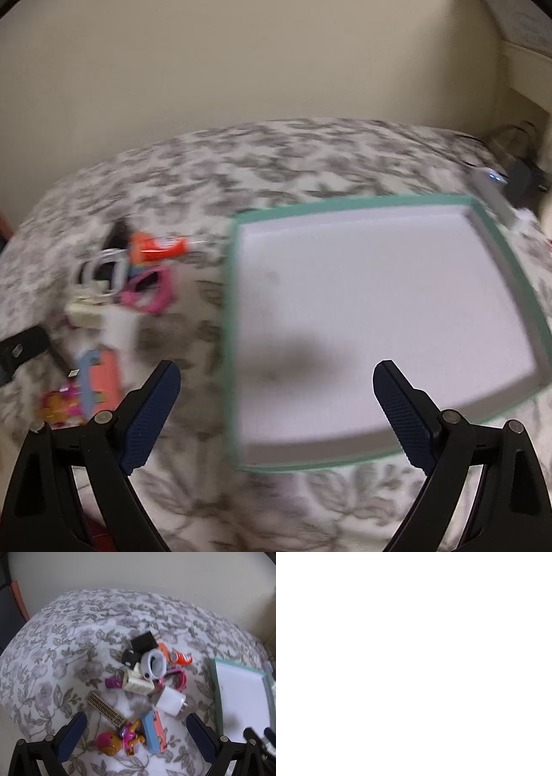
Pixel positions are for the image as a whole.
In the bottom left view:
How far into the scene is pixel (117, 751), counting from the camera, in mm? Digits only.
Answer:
138
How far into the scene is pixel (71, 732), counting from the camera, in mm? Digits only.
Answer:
68
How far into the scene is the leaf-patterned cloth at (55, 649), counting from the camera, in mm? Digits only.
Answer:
284
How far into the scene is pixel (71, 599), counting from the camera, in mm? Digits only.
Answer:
491
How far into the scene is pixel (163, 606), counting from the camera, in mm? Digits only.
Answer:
428
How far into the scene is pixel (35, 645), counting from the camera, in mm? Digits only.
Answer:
300
